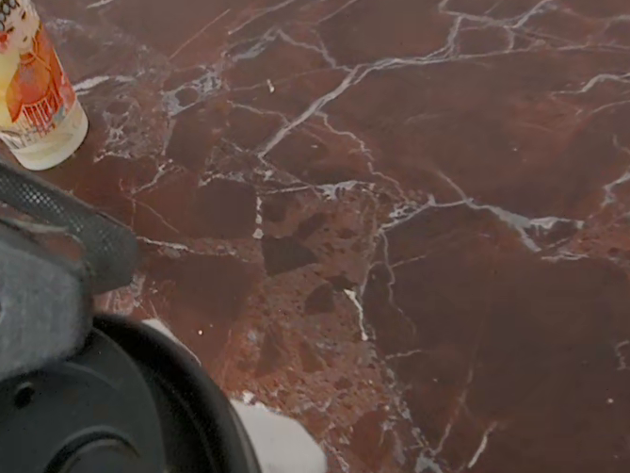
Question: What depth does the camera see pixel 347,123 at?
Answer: 39.4 cm

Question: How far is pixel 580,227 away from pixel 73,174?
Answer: 29.1 cm

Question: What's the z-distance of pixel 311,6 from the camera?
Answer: 46.5 cm

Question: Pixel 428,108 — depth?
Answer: 38.8 cm

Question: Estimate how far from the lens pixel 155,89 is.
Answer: 45.3 cm

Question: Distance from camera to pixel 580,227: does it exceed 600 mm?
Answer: No

